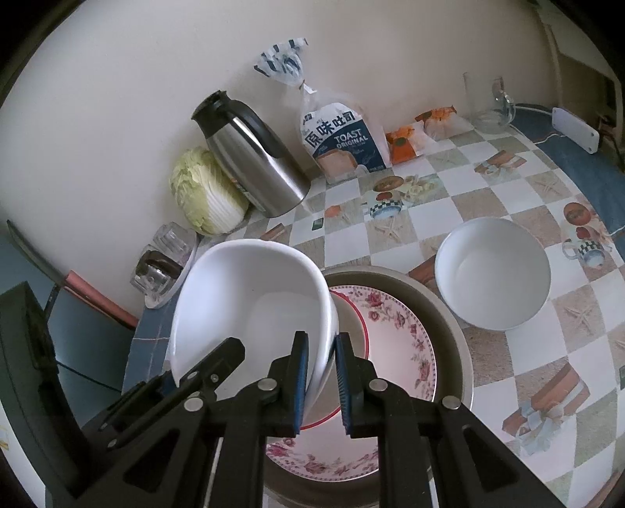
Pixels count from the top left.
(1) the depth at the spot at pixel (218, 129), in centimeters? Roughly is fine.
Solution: around 34 centimeters
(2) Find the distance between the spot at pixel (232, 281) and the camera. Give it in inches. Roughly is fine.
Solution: around 6 inches
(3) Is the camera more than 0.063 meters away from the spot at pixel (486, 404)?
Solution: yes
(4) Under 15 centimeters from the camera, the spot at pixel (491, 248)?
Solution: no
